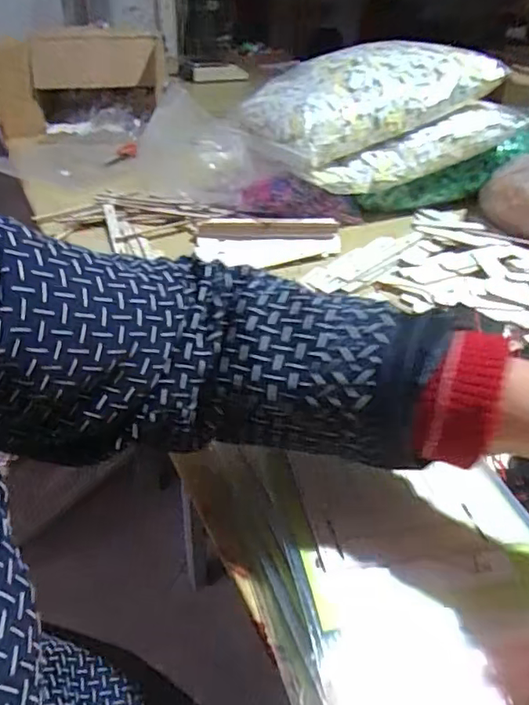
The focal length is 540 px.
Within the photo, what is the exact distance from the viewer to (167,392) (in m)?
0.300

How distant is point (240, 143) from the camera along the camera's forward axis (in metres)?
0.799

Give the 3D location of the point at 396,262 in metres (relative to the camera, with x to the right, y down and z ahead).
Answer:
(0.176, -0.122, 0.729)

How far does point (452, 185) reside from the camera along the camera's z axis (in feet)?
2.804

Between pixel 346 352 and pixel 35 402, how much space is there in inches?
6.20

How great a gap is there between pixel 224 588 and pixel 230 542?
804 mm

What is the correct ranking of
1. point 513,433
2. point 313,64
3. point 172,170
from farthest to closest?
point 172,170 > point 313,64 > point 513,433

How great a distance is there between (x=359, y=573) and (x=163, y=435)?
138 millimetres

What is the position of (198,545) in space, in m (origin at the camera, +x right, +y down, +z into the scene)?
(-0.136, 0.397, 1.122)

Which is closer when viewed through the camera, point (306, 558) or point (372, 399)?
point (372, 399)

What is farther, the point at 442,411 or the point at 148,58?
the point at 148,58

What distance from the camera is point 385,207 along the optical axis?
85.3 cm

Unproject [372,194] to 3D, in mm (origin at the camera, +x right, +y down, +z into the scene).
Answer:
(162, -238, 816)

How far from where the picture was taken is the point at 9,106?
126.6 cm

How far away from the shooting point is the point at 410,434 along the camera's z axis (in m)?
0.282

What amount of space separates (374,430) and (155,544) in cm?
107.5

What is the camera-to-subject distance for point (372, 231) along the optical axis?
2.684 feet

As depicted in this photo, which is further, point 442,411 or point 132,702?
point 132,702

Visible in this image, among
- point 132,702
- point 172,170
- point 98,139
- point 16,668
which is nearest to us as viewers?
point 16,668

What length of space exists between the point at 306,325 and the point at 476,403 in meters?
0.095

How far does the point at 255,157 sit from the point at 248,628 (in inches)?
33.97

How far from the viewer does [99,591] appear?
3.812 feet

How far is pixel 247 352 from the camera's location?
300mm
